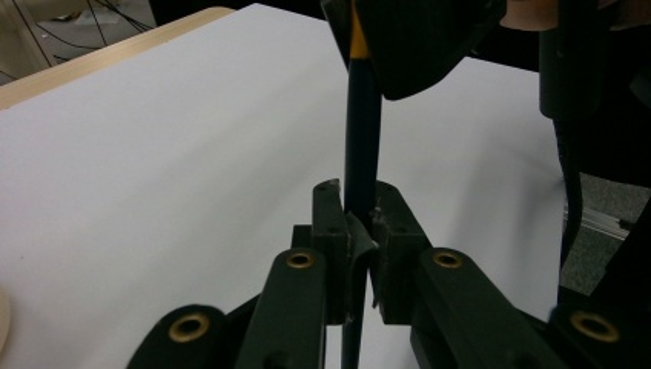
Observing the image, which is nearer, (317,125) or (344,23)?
(344,23)

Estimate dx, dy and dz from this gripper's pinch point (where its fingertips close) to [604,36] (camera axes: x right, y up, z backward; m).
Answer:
(0.117, 0.075, -0.037)

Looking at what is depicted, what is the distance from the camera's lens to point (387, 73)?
6.8 centimetres

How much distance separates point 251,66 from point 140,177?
0.211m

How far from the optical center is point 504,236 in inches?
9.95

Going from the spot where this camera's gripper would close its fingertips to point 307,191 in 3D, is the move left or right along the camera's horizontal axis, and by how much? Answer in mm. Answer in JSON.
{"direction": "left", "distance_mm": 24}

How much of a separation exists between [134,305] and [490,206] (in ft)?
0.876

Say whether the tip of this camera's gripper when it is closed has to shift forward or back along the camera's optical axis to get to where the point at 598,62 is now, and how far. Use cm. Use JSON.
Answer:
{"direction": "forward", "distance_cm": 4.5}

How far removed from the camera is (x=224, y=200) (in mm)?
261

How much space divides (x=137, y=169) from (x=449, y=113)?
0.313 meters

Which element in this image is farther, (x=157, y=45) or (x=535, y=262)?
(x=157, y=45)

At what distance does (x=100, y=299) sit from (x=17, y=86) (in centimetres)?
35.8

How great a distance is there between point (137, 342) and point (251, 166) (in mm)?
154

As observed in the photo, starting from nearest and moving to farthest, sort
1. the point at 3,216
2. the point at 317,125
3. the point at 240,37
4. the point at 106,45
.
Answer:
1. the point at 3,216
2. the point at 317,125
3. the point at 240,37
4. the point at 106,45

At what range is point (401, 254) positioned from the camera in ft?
0.230

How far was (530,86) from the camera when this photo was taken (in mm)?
415

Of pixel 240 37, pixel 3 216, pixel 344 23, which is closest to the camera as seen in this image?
pixel 344 23

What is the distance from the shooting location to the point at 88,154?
0.288 m

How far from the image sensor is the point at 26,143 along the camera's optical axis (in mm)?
292

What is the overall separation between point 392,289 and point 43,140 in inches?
14.01

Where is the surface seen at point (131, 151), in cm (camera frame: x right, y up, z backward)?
(-17.2, 3.0, -29.4)

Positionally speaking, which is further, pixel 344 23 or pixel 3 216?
pixel 3 216

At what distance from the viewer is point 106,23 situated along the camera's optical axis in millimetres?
1883

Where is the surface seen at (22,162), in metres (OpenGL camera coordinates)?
(-0.253, 0.019, -0.276)

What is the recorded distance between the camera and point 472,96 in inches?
15.47

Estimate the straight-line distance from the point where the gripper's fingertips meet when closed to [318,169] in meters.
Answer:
0.181

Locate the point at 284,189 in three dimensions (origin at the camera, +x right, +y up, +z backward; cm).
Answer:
(-3.3, -0.4, -27.4)
